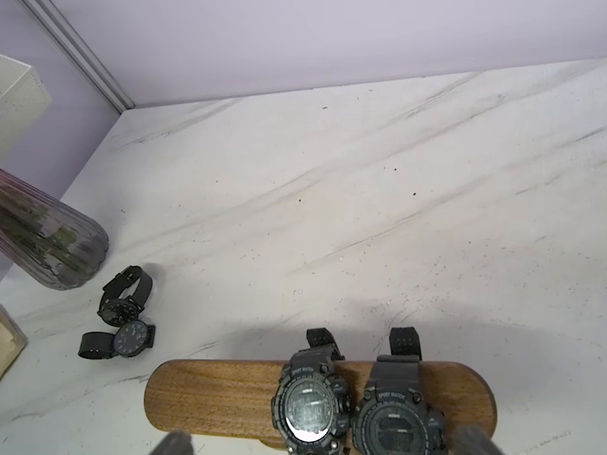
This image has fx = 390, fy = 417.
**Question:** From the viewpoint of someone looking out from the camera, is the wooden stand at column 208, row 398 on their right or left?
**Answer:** left

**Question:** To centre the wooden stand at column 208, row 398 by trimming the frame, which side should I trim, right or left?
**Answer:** right

